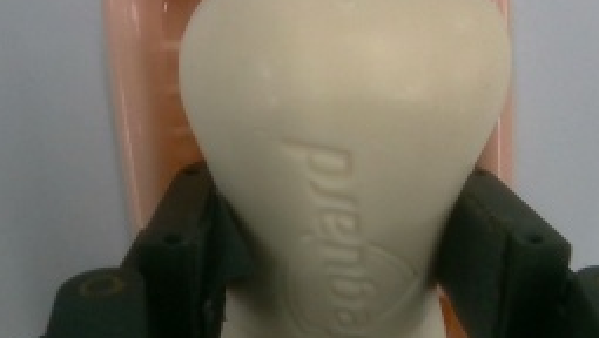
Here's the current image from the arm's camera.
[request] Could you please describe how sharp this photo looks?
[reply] The photo looks somewhat soft and grainy rather than crisp.
[request] Which is further into the scene, the surface at (95, 130) or the surface at (369, 109)?
[reply] the surface at (95, 130)
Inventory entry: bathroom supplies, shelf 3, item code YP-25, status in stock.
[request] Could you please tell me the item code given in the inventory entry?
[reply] The item code is YP-25.
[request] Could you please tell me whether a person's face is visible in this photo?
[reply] No, there is no person's face visible in the photo.
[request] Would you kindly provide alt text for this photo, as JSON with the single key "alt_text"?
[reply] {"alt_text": "A cream-coloured bar with raised lettering between dark gripper fingers, above a pinkish-orange tray"}
